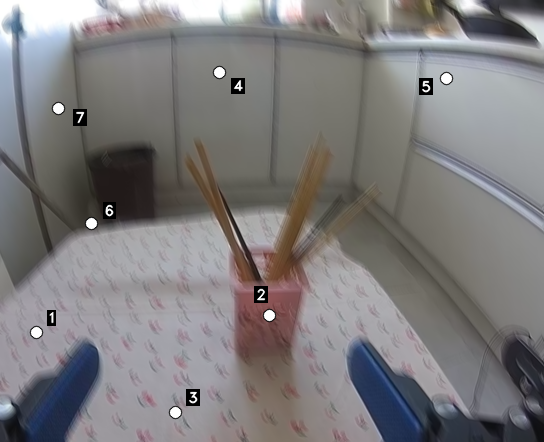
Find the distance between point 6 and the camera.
96.9 centimetres

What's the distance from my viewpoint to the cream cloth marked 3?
25.1 centimetres

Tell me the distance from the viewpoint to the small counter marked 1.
30.5 centimetres

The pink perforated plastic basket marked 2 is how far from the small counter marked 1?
31.6 centimetres

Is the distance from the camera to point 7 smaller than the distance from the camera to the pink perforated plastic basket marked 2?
No

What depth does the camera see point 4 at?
110.9 centimetres

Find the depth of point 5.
76.9 centimetres

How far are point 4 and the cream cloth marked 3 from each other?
116.4 centimetres

